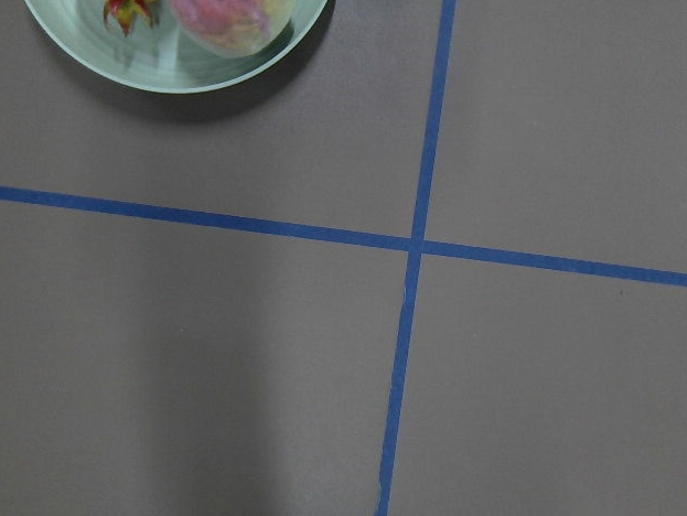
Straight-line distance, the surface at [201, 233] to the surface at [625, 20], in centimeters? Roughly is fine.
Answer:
37 centimeters
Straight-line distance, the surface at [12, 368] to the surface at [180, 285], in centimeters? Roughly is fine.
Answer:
14 centimeters
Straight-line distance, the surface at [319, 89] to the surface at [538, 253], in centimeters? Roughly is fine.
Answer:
21 centimeters
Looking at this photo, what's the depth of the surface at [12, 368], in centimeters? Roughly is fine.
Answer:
38 centimeters
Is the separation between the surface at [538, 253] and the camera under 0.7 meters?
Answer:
Yes
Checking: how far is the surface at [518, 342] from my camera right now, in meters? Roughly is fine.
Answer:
0.40 meters
